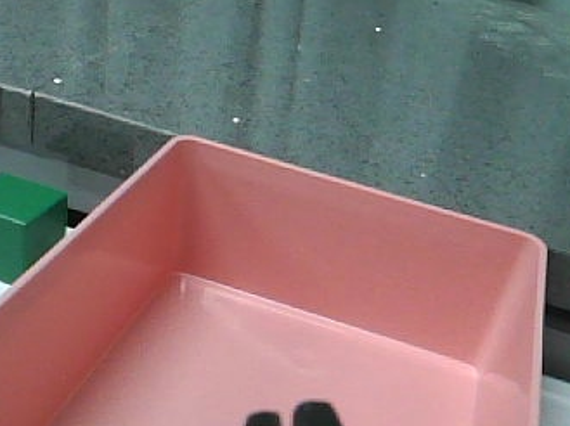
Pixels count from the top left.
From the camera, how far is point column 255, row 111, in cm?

61.4cm

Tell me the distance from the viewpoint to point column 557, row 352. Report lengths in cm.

55.0cm

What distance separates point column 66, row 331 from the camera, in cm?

43.1cm

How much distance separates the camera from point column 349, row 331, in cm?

55.6cm

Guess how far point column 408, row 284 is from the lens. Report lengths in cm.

53.4cm

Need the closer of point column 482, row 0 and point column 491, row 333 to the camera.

Point column 491, row 333

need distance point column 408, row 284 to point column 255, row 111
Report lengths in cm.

17.3cm

